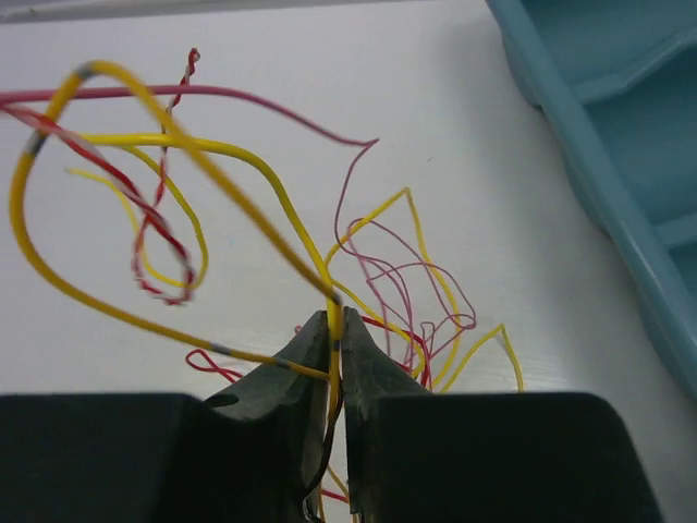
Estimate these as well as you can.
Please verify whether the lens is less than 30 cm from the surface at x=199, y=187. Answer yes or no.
no

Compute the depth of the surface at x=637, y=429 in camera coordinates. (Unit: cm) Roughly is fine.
roughly 28 cm

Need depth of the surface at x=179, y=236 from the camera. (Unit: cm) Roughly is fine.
roughly 39 cm

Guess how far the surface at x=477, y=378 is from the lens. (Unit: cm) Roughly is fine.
roughly 31 cm

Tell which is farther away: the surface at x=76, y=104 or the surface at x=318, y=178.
the surface at x=76, y=104

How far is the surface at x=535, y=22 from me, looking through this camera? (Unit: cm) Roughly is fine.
roughly 36 cm

